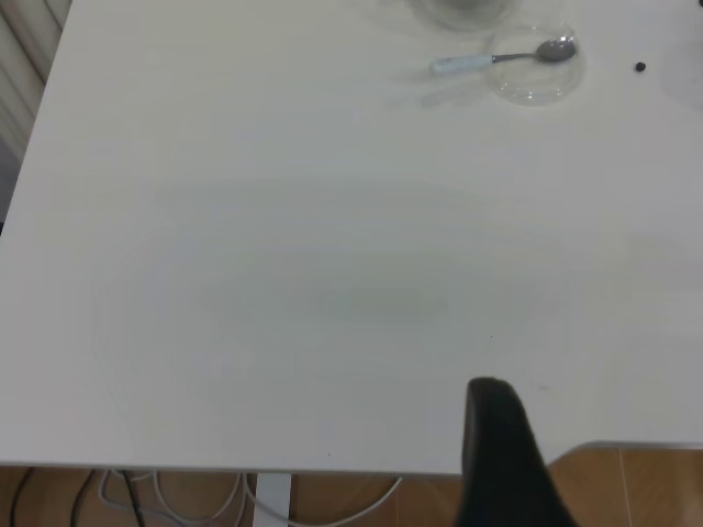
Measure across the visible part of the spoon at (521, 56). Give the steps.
True size ~ 12.8 cm
Edge pixels: (431, 73), (576, 46)
Apparent size = sqrt((576 - 431)**2 + (73 - 46)**2) = 147 px
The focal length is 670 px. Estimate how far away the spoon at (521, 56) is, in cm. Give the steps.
Distance = focal length * true size / apparent size = 670 * 12.8 / 147 = 58.3 cm
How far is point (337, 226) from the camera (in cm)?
51.9
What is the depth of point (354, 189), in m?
0.534
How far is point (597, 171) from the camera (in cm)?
53.5
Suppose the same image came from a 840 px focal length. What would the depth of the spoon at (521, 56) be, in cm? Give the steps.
Distance = focal length * true size / apparent size = 840 * 12.8 / 147 = 73.1 cm
